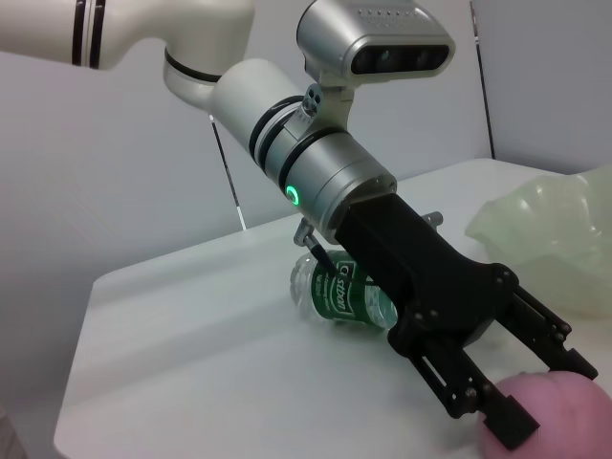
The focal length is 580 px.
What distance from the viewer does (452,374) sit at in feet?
0.93

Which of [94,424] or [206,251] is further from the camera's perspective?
[206,251]

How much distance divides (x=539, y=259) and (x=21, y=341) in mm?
730

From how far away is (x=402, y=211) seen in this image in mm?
344

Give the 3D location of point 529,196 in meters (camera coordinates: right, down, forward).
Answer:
(0.197, -0.031, 0.531)

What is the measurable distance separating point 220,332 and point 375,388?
0.631 ft

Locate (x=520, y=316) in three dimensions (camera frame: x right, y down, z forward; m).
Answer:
(0.117, 0.048, 0.328)

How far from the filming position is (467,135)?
89.9 cm

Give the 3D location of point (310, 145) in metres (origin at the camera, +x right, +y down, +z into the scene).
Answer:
(-0.001, -0.053, 0.360)

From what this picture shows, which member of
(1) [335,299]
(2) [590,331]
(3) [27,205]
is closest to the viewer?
(2) [590,331]

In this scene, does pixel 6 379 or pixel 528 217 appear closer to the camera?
pixel 528 217

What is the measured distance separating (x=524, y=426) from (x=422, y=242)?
10.8 centimetres

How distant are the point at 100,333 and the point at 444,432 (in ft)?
1.30

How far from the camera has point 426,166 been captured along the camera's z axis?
0.90 m

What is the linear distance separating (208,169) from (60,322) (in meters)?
0.30

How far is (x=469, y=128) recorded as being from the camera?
2.943 feet

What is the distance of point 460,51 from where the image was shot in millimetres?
858

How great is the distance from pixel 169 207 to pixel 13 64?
10.32 inches

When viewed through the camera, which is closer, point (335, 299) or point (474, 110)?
point (335, 299)

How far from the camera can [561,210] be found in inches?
20.79

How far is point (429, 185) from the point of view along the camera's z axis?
82.9 cm

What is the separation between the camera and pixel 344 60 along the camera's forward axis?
31.5 centimetres

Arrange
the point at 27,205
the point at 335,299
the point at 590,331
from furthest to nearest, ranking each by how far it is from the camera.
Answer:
the point at 27,205
the point at 335,299
the point at 590,331
